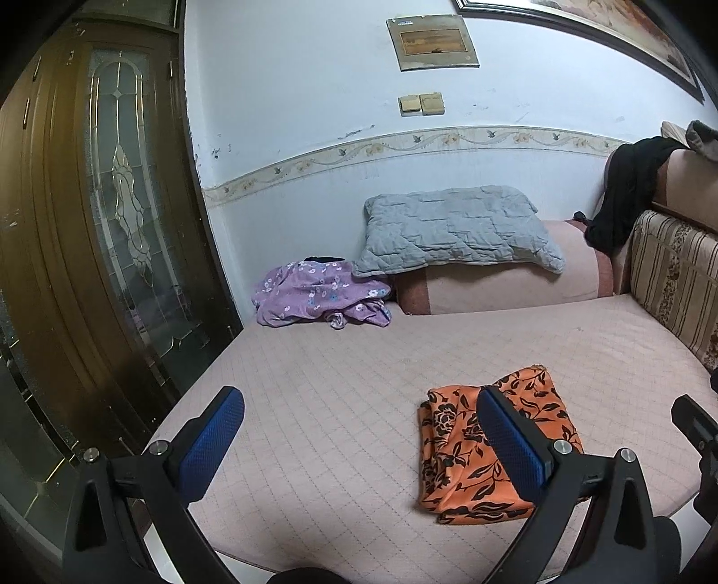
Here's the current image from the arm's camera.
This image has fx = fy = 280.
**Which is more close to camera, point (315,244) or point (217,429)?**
point (217,429)

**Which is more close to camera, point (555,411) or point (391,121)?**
point (555,411)

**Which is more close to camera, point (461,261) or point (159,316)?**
point (461,261)

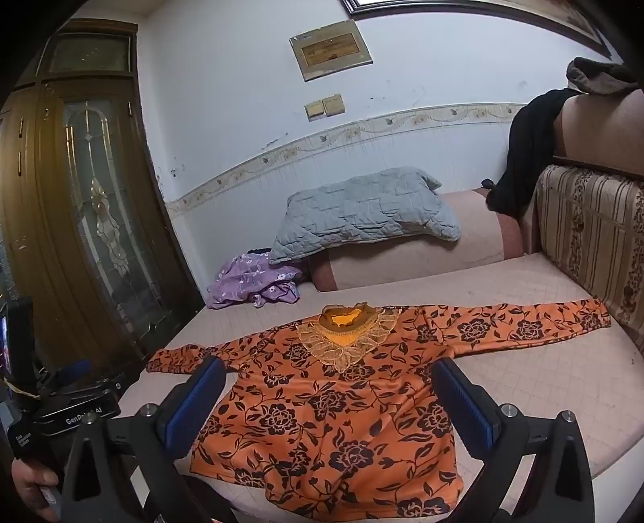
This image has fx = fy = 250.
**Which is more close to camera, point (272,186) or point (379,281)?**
point (379,281)

